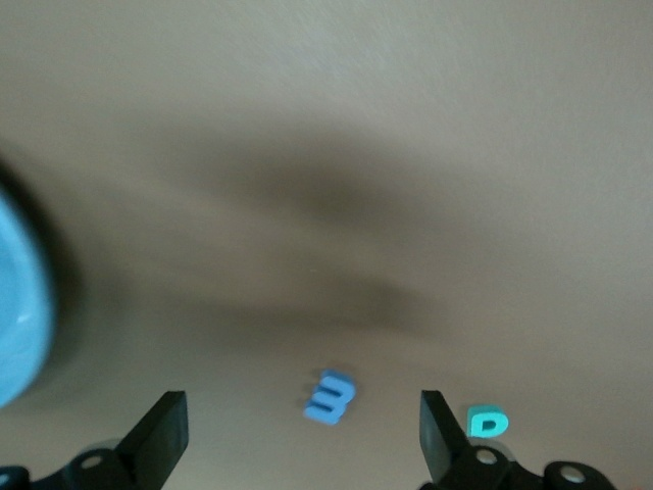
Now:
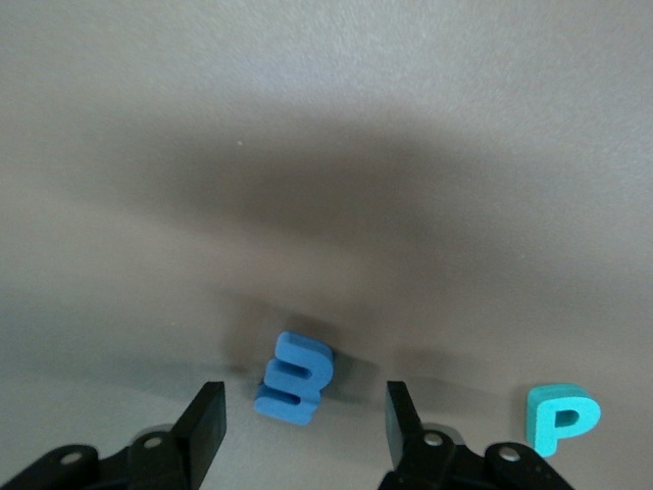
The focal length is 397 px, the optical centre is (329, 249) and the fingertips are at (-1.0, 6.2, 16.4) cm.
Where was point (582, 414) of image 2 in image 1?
[497, 423]
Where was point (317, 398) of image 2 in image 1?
[343, 408]
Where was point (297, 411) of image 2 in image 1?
[330, 416]
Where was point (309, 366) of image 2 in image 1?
[341, 390]
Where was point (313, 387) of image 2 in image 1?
[342, 402]
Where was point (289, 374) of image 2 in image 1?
[328, 394]
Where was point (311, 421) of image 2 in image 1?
[338, 422]
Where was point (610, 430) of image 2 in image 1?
[513, 433]
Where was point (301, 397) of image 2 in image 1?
[333, 408]
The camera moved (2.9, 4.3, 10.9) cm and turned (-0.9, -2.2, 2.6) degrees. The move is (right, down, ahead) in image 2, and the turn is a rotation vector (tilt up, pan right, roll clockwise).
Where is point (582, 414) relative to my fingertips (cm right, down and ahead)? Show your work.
Same point in image 1: (497, 423)
Lens distortion: small
Without the rotation = (497, 423) rotated by (0.9, 2.2, -2.6) degrees = (522, 410)
Parallax in x = 522 - 582 = -60 px
Pixels from centre = 522 - 329 = 193 px
Depth = (focal length · move right - pixels from centre · move ahead) / parallax = (397 · 2.9 - 193 · 10.9) / (-60) = (1151.3 - 2103.7) / (-60) = -952.4 / (-60) = 15.9 cm
Right of the camera ≈ 10.3 cm
Down from the camera ≈ 6.7 cm
From the fingertips = (right, down, depth) - fingertips = (10.3, 6.7, 15.9) - (-1.0, 6.2, 16.4) = (11.3, 0.5, -0.5) cm
Would closing now pinch that exact spot? no
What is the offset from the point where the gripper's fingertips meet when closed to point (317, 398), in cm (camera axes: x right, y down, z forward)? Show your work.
Same point in image 1: (343, 408)
Lens distortion: small
Without the rotation = (343, 408) rotated by (0.9, 2.2, -2.6) degrees = (365, 400)
Parallax in x = 365 - 317 = 48 px
Pixels from centre = 365 - 329 = 36 px
Depth = (focal length · move right - pixels from centre · move ahead) / parallax = (397 · 2.9 - 36 · 10.9) / 48 = (1151.3 - 392.4) / 48 = 758.9 / 48 = 15.8 cm
Right of the camera = (x - centre x) · depth / focal length = (317 - 329) · 15.8 / 397 = -0.5 cm
Down from the camera = (y - centre y) · depth / focal length = (398 - 249) · 15.8 / 397 = 5.9 cm
From the fingertips = (right, down, depth) - fingertips = (-0.5, 5.9, 15.8) - (-1.0, 6.2, 16.4) = (0.5, -0.3, -0.6) cm
Would closing now pinch that exact spot? yes
